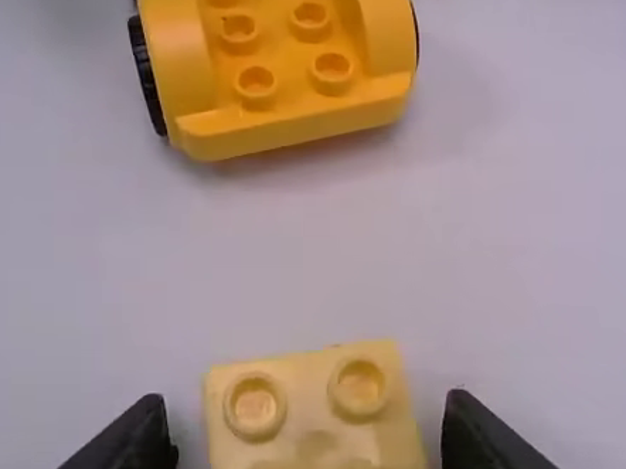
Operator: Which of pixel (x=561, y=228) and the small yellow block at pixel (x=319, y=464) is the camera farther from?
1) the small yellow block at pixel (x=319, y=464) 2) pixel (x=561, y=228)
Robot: 2
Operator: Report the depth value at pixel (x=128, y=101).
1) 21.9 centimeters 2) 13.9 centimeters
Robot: 2
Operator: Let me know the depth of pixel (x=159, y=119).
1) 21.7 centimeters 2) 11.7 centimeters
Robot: 2
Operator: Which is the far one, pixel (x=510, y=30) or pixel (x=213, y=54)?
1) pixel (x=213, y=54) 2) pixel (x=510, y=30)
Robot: 2
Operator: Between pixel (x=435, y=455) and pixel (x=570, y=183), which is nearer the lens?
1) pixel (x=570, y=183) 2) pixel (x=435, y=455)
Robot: 2
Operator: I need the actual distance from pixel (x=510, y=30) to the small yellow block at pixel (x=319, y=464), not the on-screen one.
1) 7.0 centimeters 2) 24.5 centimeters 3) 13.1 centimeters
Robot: 3
